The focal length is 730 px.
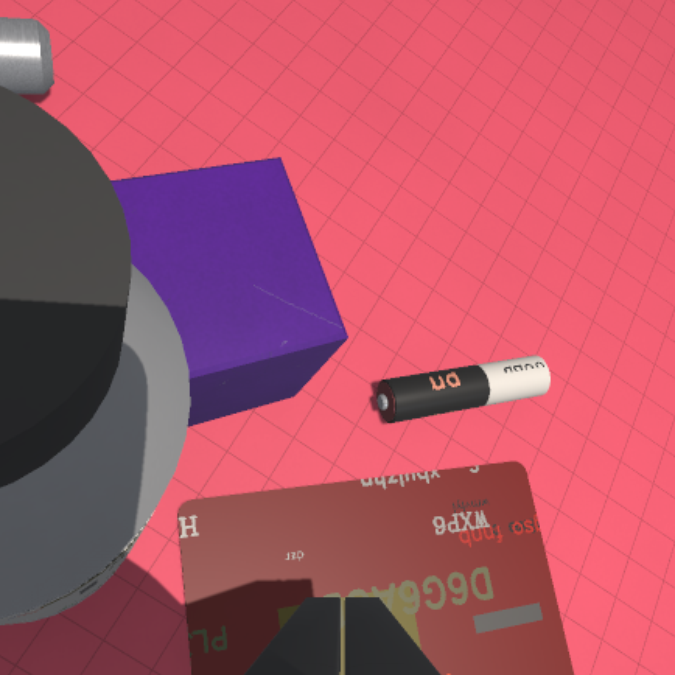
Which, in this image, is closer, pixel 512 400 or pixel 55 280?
pixel 55 280

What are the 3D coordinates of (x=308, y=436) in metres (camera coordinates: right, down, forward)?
(-0.007, 0.023, 0.168)

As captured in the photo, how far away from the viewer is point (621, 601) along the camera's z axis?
0.585 feet

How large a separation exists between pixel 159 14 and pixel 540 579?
17.4cm

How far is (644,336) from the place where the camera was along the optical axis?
21.0 centimetres

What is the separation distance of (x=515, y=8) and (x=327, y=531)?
0.182 m

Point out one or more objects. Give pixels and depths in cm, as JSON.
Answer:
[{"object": "battery", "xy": [462, 388], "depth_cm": 17.3}, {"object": "block", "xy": [234, 280], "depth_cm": 13.0}, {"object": "card", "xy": [394, 549], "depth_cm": 16.4}, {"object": "bottle", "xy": [27, 363], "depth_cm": 4.8}]

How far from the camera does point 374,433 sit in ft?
0.570

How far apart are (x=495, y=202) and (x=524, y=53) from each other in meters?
0.061

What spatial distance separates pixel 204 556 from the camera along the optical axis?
15.1 cm

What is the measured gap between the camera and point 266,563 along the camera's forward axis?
0.507ft

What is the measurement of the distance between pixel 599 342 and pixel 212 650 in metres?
0.130

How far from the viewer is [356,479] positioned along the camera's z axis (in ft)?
0.552

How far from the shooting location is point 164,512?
0.153 m

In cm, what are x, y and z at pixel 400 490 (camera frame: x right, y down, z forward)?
(1.5, 3.6, 17.0)

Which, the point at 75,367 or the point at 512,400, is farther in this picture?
the point at 512,400

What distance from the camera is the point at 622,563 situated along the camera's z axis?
0.182m
